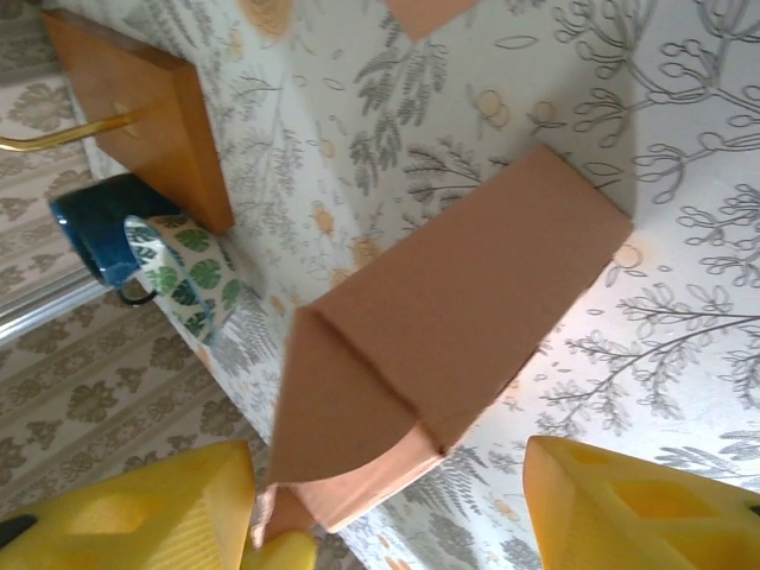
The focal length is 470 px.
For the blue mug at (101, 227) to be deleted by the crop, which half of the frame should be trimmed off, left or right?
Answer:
left
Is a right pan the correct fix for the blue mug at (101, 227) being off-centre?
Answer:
no
